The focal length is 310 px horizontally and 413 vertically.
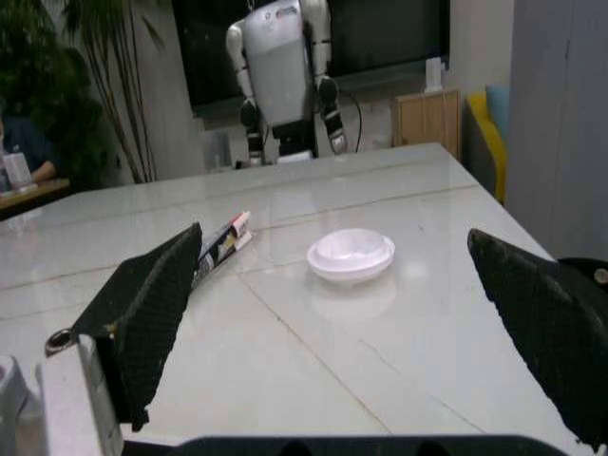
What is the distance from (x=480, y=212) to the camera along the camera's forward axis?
42.2 centimetres

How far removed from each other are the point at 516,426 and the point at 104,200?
1.090 m

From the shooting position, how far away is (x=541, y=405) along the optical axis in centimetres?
18.3

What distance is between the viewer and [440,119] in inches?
78.52

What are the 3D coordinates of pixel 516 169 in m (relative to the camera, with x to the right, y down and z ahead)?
(0.975, -0.187, 1.393)

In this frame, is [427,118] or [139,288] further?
[427,118]

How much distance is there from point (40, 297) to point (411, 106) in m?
2.031

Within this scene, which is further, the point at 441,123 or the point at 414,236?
the point at 441,123

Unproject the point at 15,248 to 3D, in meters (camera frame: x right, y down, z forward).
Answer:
(-0.626, 0.040, 0.669)

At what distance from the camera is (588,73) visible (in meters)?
0.943

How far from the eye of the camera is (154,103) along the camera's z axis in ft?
8.877

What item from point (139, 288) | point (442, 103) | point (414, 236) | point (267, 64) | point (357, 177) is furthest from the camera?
point (442, 103)

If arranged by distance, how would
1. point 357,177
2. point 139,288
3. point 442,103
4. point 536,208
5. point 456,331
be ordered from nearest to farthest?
point 139,288
point 456,331
point 357,177
point 536,208
point 442,103

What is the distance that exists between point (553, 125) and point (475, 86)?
43.86 inches

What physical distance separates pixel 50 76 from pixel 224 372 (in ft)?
9.198

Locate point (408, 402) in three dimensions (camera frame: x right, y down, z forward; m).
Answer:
(0.070, 0.086, 0.198)

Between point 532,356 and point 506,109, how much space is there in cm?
210.5

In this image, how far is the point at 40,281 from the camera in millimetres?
477

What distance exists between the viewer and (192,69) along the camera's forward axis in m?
2.404

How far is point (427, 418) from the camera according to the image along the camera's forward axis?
18.7cm

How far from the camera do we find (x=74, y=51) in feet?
7.826

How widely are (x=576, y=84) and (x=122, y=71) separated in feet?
9.232

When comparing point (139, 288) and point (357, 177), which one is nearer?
point (139, 288)
